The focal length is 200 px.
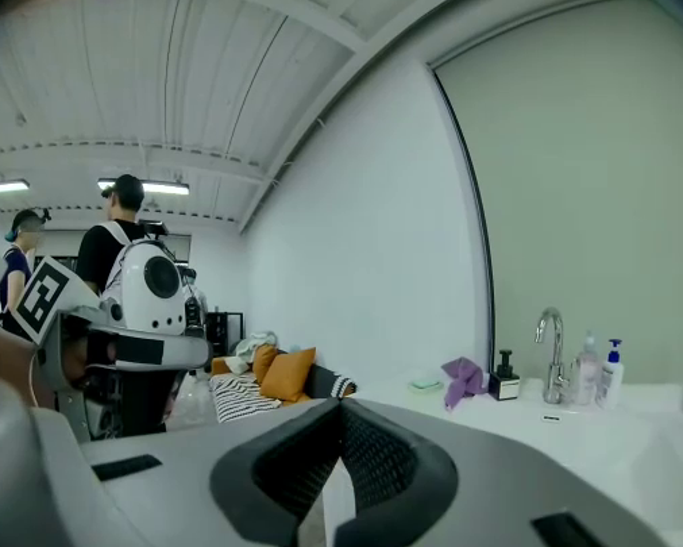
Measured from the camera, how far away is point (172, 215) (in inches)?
127.02

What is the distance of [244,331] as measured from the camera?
3484 millimetres

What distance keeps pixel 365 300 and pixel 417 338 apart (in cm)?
35.8

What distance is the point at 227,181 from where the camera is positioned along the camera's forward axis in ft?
8.81

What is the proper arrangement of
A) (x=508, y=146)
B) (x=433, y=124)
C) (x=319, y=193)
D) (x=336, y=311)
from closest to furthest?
1. (x=508, y=146)
2. (x=433, y=124)
3. (x=336, y=311)
4. (x=319, y=193)

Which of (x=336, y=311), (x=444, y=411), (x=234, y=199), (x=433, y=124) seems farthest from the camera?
(x=234, y=199)

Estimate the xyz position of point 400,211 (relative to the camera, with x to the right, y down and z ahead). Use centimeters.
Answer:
(27.1, -29.2, 92.0)

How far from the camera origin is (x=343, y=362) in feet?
3.75

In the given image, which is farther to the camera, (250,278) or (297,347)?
(250,278)

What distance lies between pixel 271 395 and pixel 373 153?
170.4cm

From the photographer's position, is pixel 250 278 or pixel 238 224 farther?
pixel 238 224

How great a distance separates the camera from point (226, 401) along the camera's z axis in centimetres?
120.4

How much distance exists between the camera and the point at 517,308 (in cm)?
61.5

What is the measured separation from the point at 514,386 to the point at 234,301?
408.3 cm

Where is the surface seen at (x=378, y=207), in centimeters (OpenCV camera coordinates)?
(19.1, -34.6, 103.9)

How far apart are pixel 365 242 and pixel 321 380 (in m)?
0.88

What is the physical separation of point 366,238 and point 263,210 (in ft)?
7.91

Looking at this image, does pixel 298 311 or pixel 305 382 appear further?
pixel 298 311

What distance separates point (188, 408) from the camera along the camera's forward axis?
157.9cm

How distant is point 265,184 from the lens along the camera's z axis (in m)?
2.56

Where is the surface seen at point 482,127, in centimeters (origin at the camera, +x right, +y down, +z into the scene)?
(65.5, -71.0, 75.7)

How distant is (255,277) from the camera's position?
9.771 ft

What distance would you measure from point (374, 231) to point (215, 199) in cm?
323.7
